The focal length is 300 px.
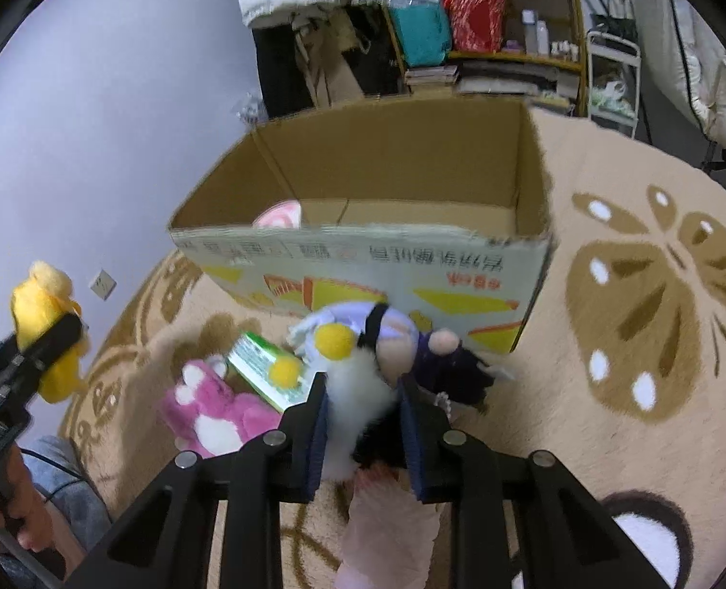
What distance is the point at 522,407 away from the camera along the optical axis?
0.155 m

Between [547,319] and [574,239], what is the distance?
89 millimetres

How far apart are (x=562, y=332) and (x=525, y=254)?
115mm

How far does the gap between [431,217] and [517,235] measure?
3.12 inches

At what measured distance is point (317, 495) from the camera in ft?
0.513

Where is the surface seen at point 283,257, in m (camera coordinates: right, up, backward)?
(-0.043, 0.021, -0.158)

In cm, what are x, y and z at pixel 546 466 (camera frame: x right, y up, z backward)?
(4.9, -4.6, -5.9)

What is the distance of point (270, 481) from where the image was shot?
0.061m

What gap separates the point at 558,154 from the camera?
0.278m

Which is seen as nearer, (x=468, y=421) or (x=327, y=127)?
(x=468, y=421)

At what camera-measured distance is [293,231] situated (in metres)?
0.132

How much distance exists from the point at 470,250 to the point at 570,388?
128 mm

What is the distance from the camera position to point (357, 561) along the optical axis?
0.341ft

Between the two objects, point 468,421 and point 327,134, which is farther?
point 327,134

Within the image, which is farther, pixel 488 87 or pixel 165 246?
pixel 165 246

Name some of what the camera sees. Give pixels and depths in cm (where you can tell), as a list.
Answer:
- beige patterned rug (654, 300)
- pink plush (210, 410): 16.0 cm
- green packet (263, 367)
- box (365, 271): 14.4 cm
- purple doll (413, 333): 14.5 cm
- white fluffy toy (360, 396): 9.9 cm

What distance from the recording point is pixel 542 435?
0.141 meters

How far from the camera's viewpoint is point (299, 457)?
0.228ft
